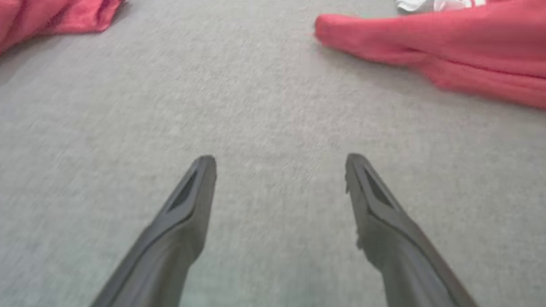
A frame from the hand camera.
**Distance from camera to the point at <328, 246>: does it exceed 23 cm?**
No

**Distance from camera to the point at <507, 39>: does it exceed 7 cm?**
Yes

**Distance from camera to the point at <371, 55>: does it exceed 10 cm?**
Yes

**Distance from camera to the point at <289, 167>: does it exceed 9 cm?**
Yes

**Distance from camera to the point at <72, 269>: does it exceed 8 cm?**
Yes

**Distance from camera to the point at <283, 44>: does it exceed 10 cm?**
Yes

